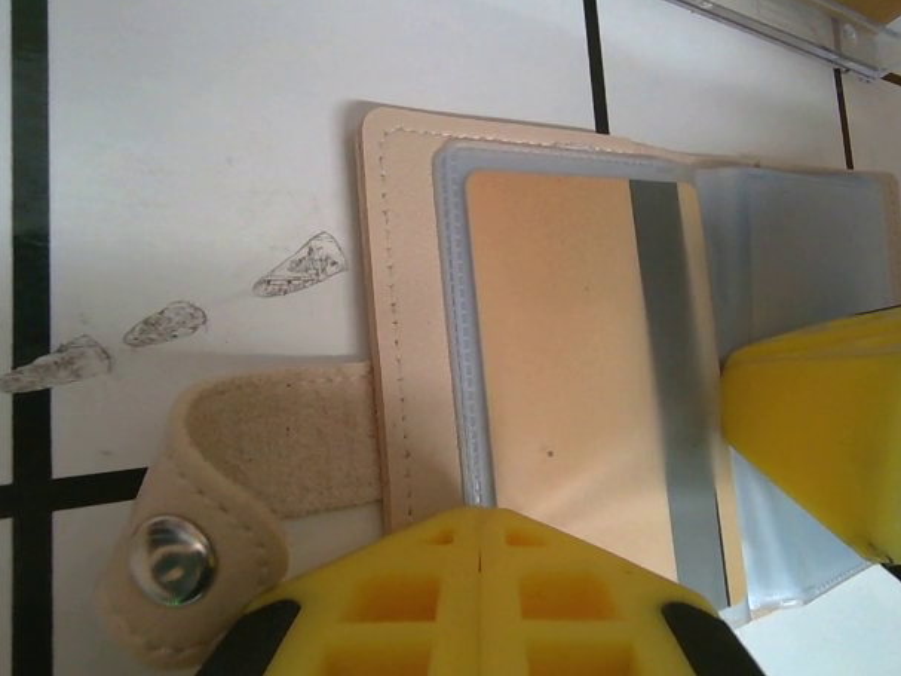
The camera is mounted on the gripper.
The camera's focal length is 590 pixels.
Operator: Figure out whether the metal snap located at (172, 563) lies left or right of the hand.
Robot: left
